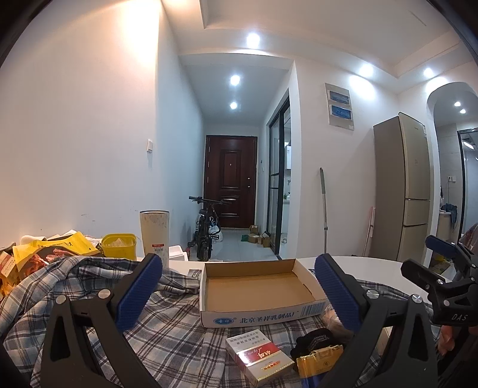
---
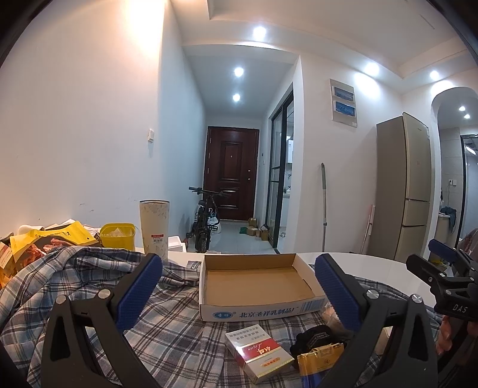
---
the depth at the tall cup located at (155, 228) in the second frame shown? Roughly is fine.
42 centimetres
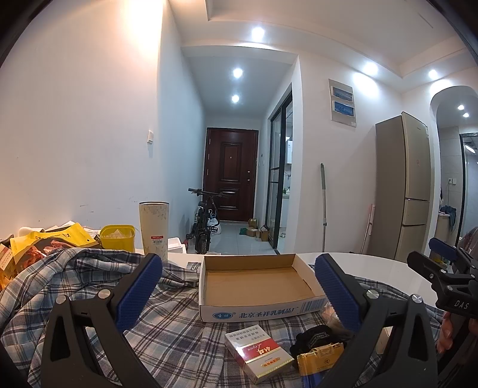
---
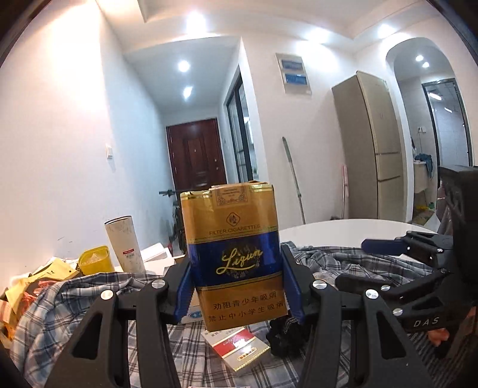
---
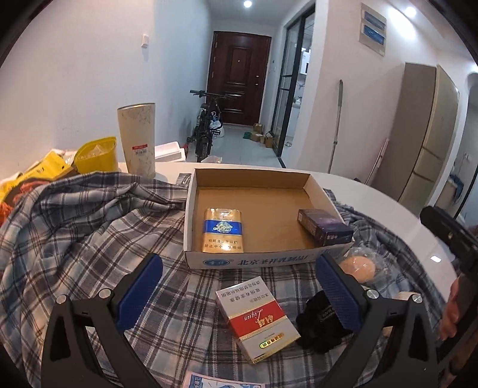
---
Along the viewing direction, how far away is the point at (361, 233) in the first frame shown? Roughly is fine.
162 centimetres
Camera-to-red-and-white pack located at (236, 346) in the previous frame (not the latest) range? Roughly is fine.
18 centimetres
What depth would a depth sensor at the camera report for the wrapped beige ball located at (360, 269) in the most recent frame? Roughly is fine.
20 centimetres
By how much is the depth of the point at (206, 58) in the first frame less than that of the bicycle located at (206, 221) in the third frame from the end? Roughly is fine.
102 centimetres
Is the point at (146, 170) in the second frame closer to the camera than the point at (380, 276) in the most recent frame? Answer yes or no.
no
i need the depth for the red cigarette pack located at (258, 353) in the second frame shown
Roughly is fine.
17 centimetres
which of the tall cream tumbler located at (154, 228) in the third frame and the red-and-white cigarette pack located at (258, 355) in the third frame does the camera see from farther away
the tall cream tumbler
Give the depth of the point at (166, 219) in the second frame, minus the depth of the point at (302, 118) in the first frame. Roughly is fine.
-108 centimetres
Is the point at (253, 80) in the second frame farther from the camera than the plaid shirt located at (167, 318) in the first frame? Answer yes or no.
yes
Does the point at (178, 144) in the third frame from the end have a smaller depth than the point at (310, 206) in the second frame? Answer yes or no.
no
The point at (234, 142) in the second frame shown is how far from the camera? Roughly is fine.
414 centimetres
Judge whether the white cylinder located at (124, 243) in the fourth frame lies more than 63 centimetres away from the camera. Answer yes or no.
no
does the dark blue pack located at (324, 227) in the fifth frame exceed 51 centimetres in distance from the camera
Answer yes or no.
no
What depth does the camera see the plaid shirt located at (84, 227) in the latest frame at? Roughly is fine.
21 centimetres
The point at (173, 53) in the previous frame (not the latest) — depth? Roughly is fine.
149 centimetres
